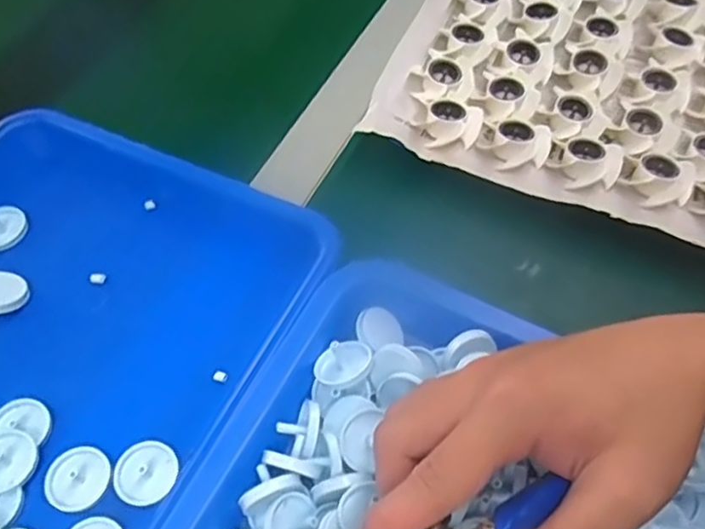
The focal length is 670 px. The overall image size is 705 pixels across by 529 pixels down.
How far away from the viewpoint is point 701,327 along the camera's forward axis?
267 millimetres

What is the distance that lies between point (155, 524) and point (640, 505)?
226 millimetres

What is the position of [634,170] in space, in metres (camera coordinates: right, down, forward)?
(0.174, -0.058, 0.407)

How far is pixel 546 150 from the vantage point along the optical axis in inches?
16.23

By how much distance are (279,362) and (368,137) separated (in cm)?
15.3

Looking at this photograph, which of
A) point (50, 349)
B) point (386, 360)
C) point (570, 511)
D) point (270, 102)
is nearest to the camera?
point (570, 511)

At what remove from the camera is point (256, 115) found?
4.756 feet

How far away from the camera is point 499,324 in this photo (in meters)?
0.356

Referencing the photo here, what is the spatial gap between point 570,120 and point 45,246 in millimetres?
336

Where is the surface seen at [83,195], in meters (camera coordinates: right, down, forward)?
(-0.171, -0.044, 0.436)

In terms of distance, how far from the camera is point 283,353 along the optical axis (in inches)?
14.50

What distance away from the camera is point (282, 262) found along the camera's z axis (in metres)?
0.392

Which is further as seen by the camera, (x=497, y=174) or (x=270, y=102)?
(x=270, y=102)

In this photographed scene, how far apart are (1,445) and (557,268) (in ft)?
1.050

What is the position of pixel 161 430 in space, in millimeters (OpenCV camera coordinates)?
(-100, 87, 360)

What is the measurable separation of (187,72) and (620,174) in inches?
45.66

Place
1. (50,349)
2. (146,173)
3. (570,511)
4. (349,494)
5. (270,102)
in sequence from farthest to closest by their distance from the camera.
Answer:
(270,102), (146,173), (50,349), (349,494), (570,511)

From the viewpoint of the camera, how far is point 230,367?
374 mm

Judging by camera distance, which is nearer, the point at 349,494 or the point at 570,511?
the point at 570,511

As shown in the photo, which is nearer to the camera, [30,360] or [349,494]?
[349,494]

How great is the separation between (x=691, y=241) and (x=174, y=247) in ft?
1.002

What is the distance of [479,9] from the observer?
48.0 cm

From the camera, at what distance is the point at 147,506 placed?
33.7cm
